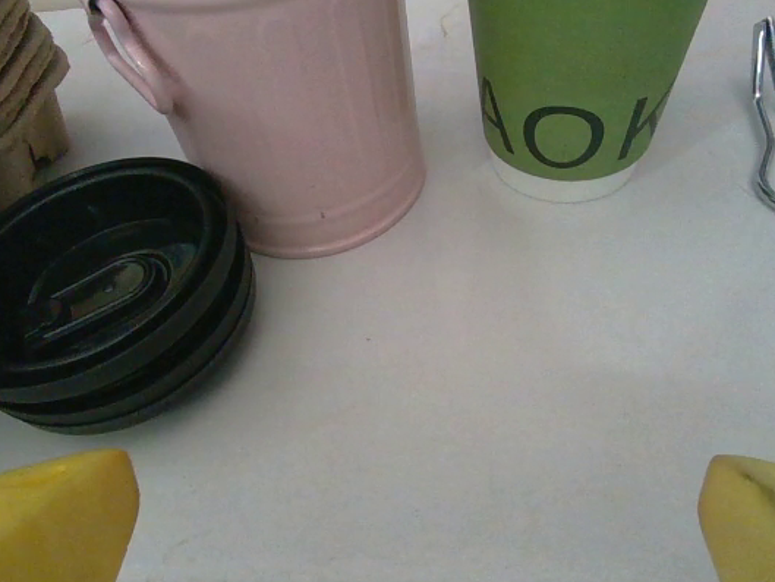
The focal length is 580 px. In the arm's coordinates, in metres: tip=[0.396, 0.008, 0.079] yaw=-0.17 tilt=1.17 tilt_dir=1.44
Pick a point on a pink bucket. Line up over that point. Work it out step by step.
Pink bucket: at (260, 34)
Where the gripper would land: (441, 579)
Offset right in the image ≈ -0.041 m
Offset up in the image ≈ 0.112 m
Image right, in the arm's axes = (cos(yaw), sin(yaw)) = (cos(-0.17), sin(-0.17)) = (0.986, -0.169)
Image up, in the arm's axes = (-sin(yaw), cos(yaw)) = (0.169, 0.986)
Move = offset right × image right + offset up × image up = -0.041 × (0.986, -0.169) + 0.112 × (0.169, 0.986) = (-0.021, 0.117) m
Goal = tip + move = (0.396, 0.008) + (-0.021, 0.117) = (0.375, 0.125) m
Distance to move = √((-0.021)² + 0.117²) = 0.119 m
Already lined up (within 0.02 m)? 0.119 ≥ 0.02, so no
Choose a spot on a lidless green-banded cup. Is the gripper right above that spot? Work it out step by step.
Lidless green-banded cup: at (585, 10)
Where the gripper would land: (441, 579)
Offset right in the image ≈ 0.047 m
Offset up in the image ≈ 0.124 m
Image right, in the arm's axes = (cos(yaw), sin(yaw)) = (cos(-0.17), sin(-0.17)) = (0.986, -0.169)
Image up, in the arm's axes = (-sin(yaw), cos(yaw)) = (0.169, 0.986)
Move = offset right × image right + offset up × image up = 0.047 × (0.986, -0.169) + 0.124 × (0.169, 0.986) = (0.067, 0.114) m
Goal = tip + move = (0.396, 0.008) + (0.067, 0.114) = (0.463, 0.122) m
Distance to move = √(0.067² + 0.114²) = 0.132 m
Lined up (within 0.02 m)? 0.132 ≥ 0.02, so no
